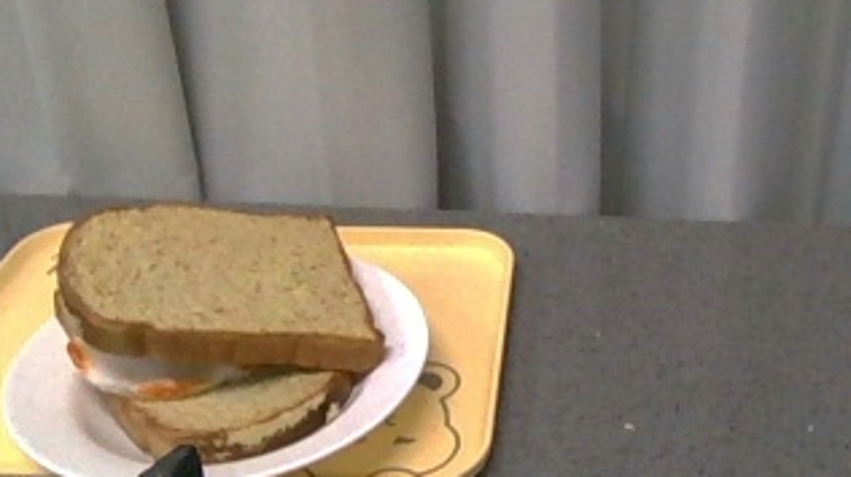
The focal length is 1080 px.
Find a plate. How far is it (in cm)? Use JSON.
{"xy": [60, 421], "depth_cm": 49.6}
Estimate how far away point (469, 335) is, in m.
0.600
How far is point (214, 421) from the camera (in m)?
0.477
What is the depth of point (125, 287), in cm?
48.8
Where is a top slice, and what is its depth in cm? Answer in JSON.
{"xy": [173, 281], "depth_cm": 49.6}
